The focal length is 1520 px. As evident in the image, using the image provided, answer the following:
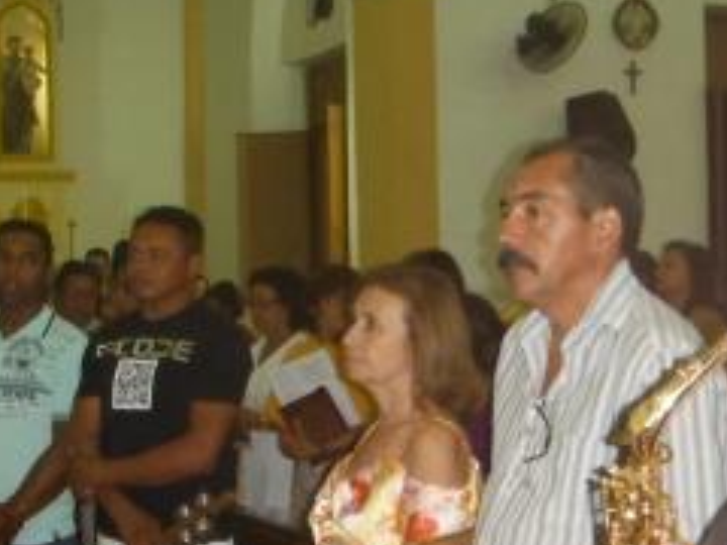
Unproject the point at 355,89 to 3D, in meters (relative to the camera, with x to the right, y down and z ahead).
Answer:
(-0.04, -1.00, 8.37)

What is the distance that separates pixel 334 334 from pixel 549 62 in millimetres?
3292

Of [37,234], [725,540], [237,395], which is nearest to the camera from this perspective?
[725,540]

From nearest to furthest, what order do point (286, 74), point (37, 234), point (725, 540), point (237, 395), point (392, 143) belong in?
1. point (725, 540)
2. point (237, 395)
3. point (37, 234)
4. point (392, 143)
5. point (286, 74)

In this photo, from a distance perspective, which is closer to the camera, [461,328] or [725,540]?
[725,540]

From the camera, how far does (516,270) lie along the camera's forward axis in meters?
2.70

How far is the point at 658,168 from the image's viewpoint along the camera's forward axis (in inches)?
340

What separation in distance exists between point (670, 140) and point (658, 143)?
0.28 ft

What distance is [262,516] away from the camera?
5.99m

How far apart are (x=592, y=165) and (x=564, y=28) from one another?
18.1 ft

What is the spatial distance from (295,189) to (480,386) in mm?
9688

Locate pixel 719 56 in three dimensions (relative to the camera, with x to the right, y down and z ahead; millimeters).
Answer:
(2336, -1423, 10171)

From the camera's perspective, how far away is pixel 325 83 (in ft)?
41.1

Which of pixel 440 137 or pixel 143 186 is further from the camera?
pixel 143 186

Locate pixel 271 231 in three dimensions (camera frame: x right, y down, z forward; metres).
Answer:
(-0.77, -0.34, 12.59)

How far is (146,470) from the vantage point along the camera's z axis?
387 cm

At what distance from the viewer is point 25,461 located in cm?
429

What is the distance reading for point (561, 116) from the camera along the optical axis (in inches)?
329

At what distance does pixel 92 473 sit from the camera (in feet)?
12.9

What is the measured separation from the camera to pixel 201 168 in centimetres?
1411

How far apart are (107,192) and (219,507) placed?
1055cm

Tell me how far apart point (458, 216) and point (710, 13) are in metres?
2.94

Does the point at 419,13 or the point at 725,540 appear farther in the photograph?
the point at 419,13
